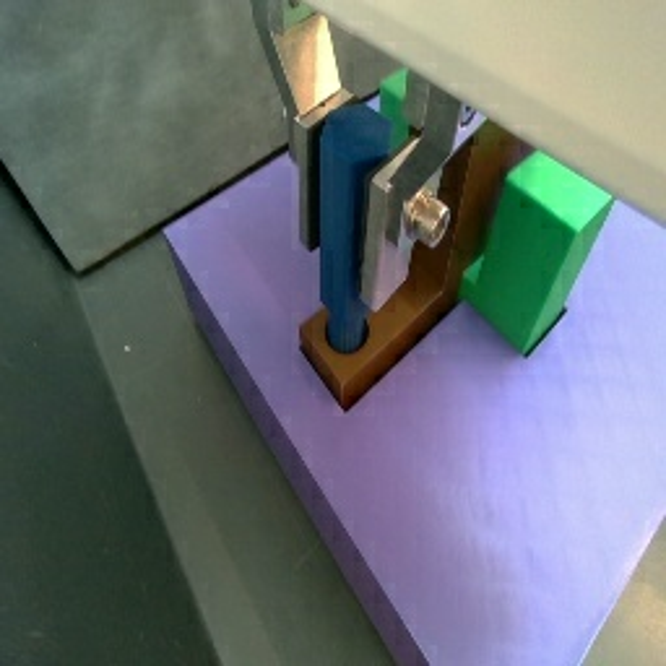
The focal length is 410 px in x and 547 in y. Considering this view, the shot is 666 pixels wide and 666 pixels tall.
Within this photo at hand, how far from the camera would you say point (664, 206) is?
2.30 inches

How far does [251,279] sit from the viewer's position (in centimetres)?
20.7

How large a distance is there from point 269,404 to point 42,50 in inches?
9.86

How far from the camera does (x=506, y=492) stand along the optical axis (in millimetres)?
151

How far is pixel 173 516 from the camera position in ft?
0.675

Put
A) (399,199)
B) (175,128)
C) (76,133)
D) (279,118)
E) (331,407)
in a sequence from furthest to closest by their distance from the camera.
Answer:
(279,118) > (175,128) > (76,133) > (331,407) > (399,199)

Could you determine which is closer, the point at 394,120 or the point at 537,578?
the point at 537,578

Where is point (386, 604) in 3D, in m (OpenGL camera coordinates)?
(0.021, -0.070, -0.141)

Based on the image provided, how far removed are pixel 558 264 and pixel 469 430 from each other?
0.057 metres

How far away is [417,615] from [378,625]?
0.129 feet

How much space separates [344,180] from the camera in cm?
12.0

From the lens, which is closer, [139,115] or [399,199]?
[399,199]

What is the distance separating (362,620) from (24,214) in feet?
0.945

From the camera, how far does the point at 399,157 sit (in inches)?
4.45

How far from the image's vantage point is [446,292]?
184mm

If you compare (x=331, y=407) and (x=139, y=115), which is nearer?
(x=331, y=407)

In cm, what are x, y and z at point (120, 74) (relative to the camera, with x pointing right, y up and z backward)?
(-14.6, 14.0, -28.8)

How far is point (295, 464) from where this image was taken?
17.7 centimetres

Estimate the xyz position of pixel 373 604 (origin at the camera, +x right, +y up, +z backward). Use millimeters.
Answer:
(19, -79, -158)

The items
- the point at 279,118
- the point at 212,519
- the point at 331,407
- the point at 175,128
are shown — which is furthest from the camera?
the point at 279,118

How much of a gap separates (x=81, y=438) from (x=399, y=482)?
0.143 m

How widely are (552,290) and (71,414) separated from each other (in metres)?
0.213

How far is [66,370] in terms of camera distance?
208 millimetres
